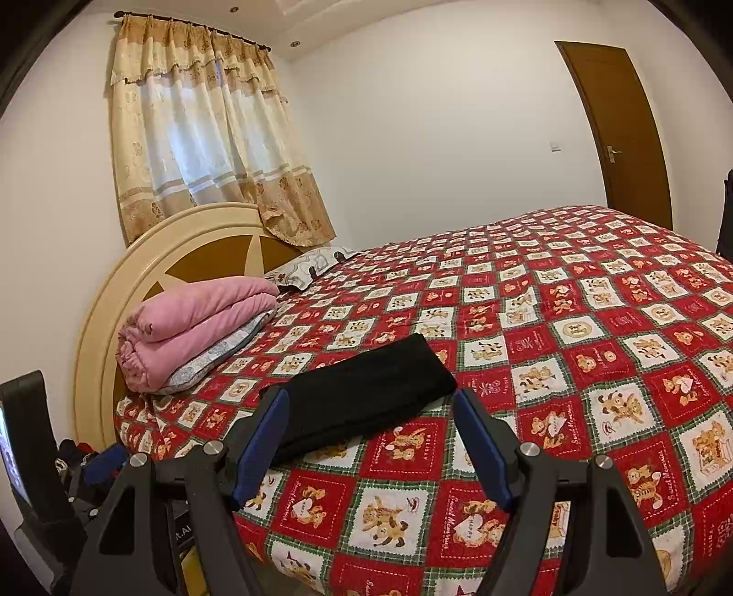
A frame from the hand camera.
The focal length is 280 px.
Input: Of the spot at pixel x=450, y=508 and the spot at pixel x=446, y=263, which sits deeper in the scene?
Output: Probably the spot at pixel x=446, y=263.
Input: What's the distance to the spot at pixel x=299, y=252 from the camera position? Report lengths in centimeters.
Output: The depth is 176cm.
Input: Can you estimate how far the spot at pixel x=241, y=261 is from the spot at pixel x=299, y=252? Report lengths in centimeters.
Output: ~50cm
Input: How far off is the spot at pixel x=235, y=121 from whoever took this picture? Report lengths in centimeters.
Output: 129cm or so.
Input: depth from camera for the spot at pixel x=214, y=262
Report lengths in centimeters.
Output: 117cm.
